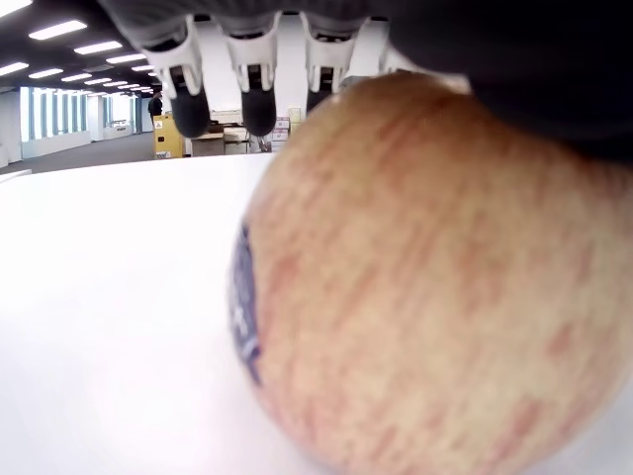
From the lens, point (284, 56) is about 5.132 m away.
